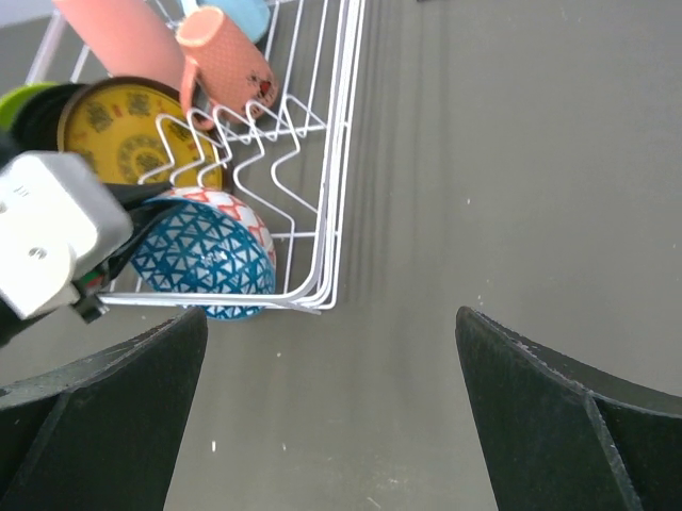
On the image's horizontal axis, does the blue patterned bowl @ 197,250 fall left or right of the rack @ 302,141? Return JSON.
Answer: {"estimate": "left"}
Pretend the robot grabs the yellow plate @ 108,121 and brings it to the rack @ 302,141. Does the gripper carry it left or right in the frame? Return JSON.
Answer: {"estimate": "right"}
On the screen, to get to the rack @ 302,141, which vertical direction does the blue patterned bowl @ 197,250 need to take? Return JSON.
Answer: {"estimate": "up"}
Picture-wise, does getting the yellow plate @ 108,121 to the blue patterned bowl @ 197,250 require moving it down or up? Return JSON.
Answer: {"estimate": "down"}
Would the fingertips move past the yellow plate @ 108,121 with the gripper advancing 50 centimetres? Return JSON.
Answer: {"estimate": true}
